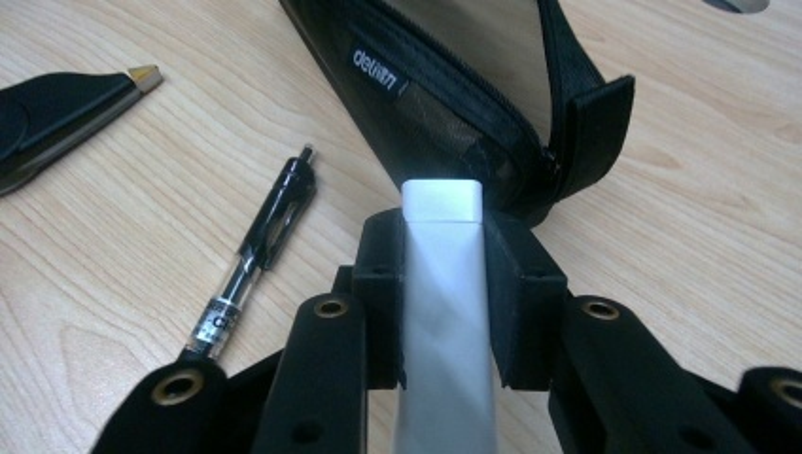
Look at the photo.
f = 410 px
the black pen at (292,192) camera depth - 169 millimeters
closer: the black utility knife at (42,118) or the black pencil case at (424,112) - the black pencil case
